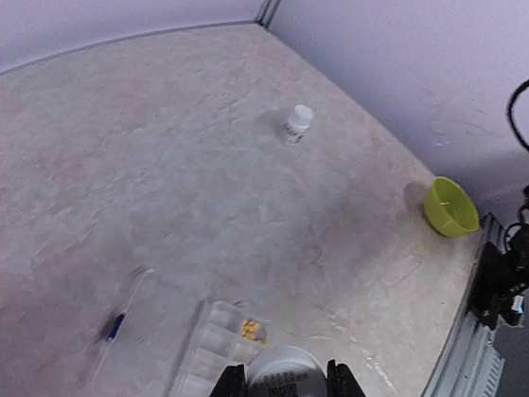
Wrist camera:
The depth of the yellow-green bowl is 48.3 cm.
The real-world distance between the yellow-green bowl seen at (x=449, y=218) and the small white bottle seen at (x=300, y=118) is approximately 27.7 cm.
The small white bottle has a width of 3.2 cm.
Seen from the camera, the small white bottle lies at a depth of 45.5 cm.
